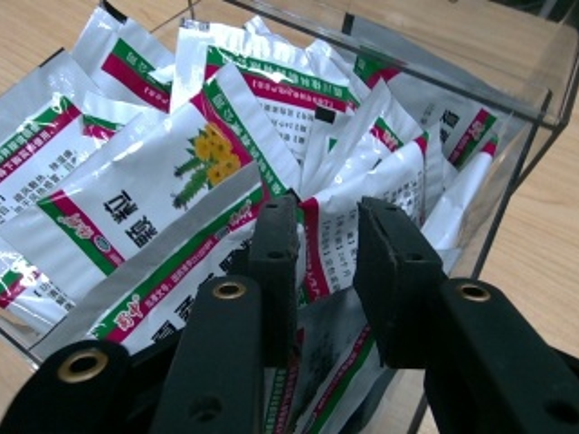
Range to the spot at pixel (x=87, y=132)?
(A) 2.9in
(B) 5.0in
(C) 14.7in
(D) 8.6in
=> B
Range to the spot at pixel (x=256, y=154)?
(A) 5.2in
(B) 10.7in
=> A
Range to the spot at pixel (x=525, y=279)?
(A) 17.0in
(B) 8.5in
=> B
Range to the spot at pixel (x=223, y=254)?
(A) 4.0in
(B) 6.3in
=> A
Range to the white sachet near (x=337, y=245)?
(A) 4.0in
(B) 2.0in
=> A
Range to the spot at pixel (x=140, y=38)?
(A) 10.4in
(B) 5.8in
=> B
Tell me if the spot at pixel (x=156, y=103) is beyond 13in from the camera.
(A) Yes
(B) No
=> B
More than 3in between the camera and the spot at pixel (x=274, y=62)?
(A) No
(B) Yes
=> B
